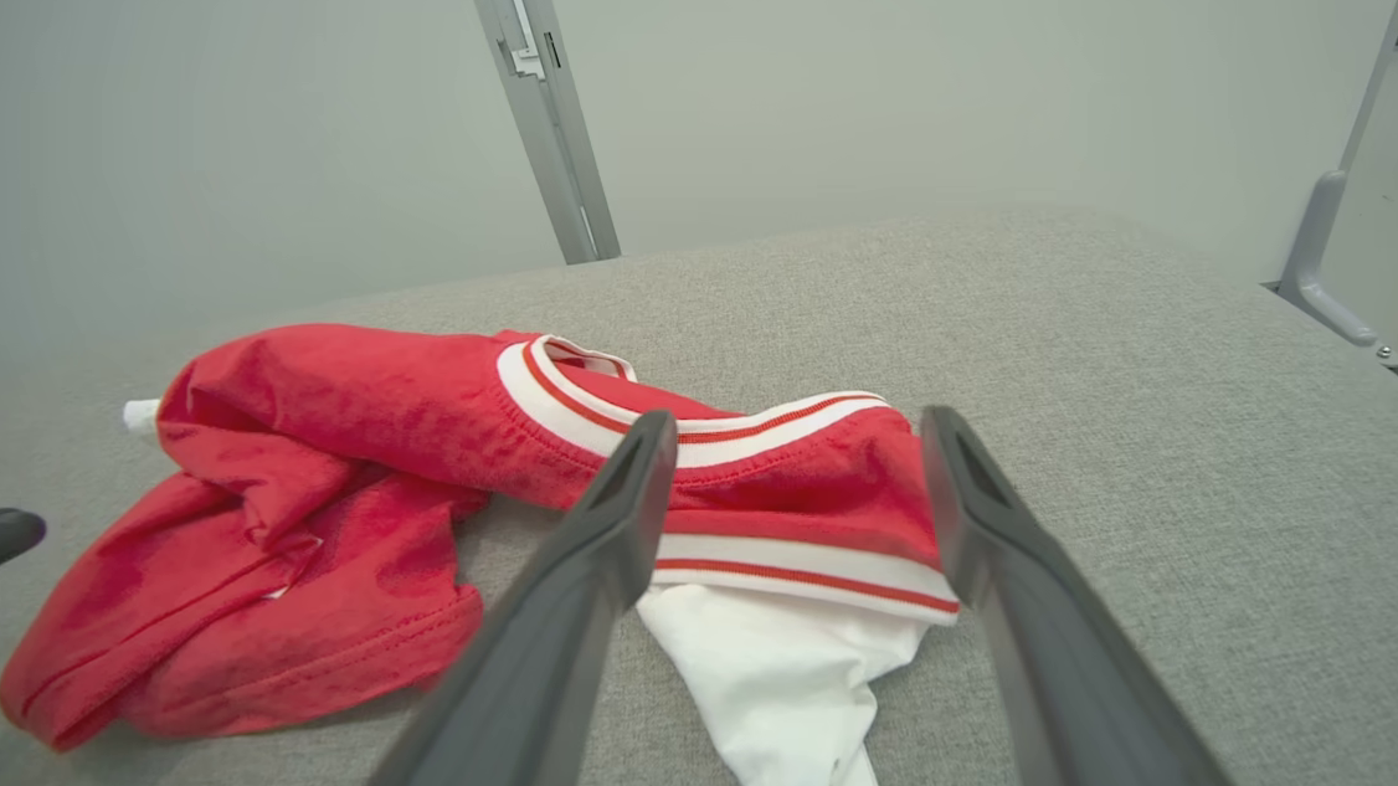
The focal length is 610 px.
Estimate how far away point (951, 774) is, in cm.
16.1
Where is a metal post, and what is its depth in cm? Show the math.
Position in the image: (541, 93)
Edges: (509, 102), (574, 84)
Apparent size = sqrt((574 - 509)^2 + (102 - 84)^2) = 67 px
Physical size ≈ 7.4 cm
Depth = focal length * physical size / apparent size = 610 * 7.4 / 67 = 67.4 cm
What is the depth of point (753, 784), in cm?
16.0
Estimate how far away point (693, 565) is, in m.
0.19
